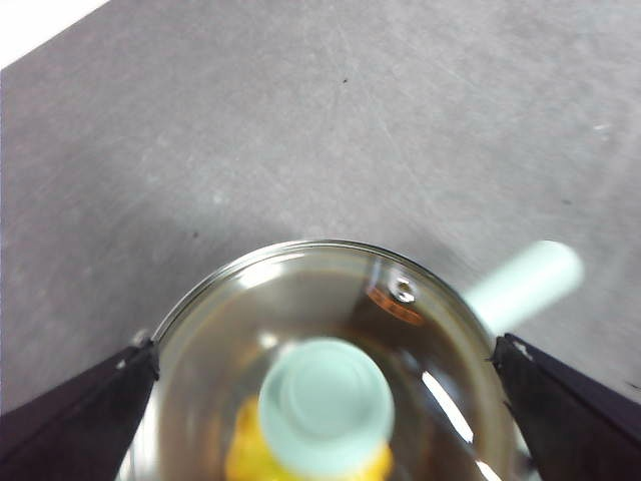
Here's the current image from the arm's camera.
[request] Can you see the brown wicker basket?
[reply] no
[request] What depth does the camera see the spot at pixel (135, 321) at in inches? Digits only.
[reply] 13.6
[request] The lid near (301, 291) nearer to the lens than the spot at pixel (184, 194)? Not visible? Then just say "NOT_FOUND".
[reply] yes
